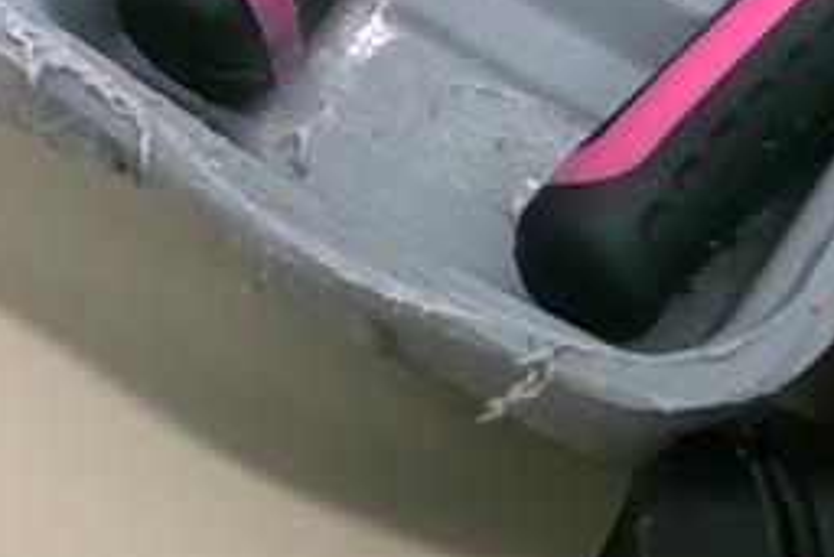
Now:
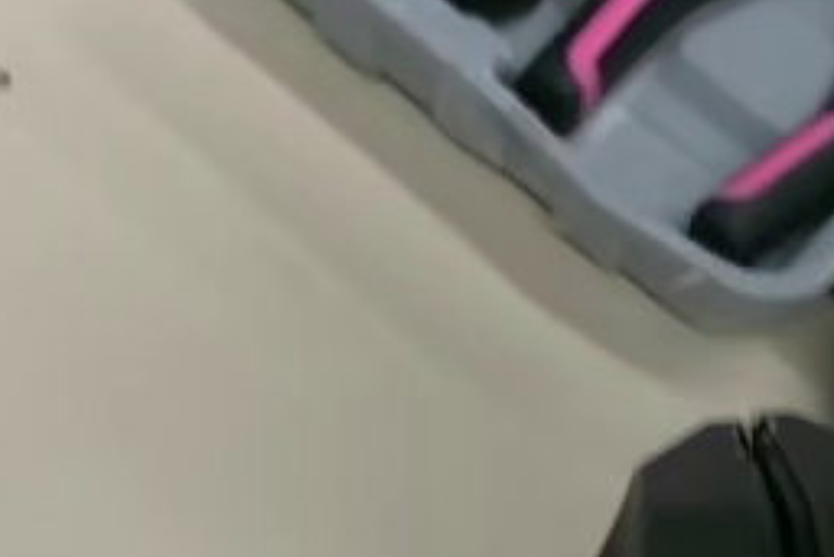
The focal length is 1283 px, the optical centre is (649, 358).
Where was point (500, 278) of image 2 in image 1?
[145, 427]
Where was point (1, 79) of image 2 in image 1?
out of view
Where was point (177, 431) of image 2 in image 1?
out of view
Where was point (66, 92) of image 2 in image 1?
out of view
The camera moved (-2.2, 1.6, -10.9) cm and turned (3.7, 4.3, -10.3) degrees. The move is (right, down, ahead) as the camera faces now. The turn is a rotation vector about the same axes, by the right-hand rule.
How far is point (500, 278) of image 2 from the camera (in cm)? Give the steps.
In image 1: (145, 427)
Lens distortion: small
With the camera's turn undone = (145, 427) rotated by (-3.7, -4.3, 10.3) degrees = (17, 410)
Parallax in x = 17 - 500 = -483 px
Pixels from centre = 17 - 649 = -632 px
Depth = (focal length × move right - pixels from centre × move ahead) / parallax = (1283 × (-2.2) - (-632) × (-10.9)) / (-483) = (-2822.6 - 6888.8) / (-483) = -9711.4 / (-483) = 20.1 cm
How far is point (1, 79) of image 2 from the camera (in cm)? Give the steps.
In image 1: out of view, so can't triangulate
Depth by eye ≈ 19.5 cm
